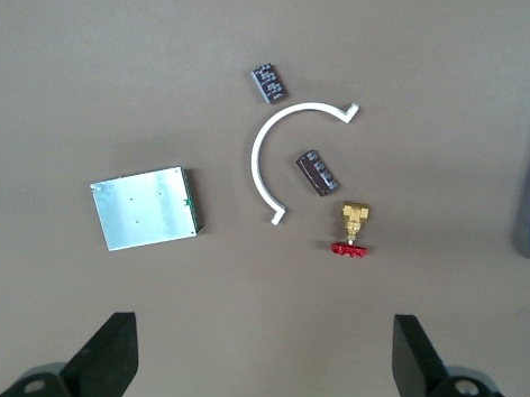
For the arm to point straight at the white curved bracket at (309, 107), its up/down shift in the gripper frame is 4.5 in up.
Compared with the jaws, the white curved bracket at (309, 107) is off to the right.
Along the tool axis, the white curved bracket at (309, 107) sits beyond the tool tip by 16.9 in.
